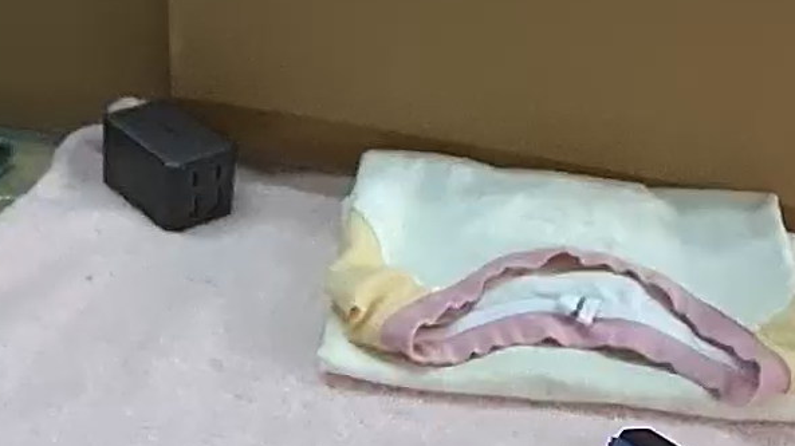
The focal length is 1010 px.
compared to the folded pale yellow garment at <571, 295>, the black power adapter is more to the left in this shot.
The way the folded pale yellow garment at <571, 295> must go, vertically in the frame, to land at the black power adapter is up.
